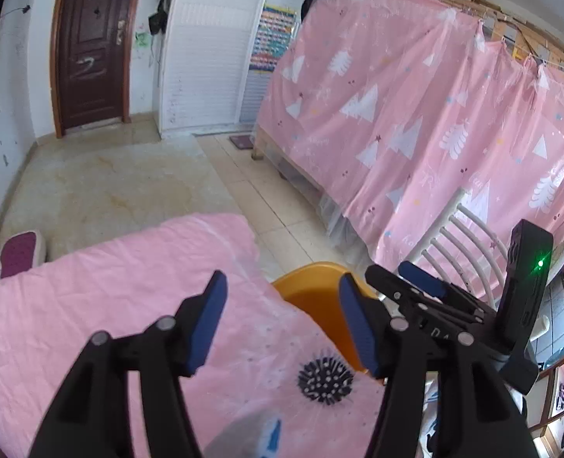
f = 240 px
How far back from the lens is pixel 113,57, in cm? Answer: about 140.4 cm
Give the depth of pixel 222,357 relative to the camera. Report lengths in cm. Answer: about 18.0 cm
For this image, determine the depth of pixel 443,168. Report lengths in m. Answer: about 0.866 m
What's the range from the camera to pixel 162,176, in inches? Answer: about 58.9 in
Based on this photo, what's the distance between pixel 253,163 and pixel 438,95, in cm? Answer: about 142.4 cm
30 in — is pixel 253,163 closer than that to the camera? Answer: no
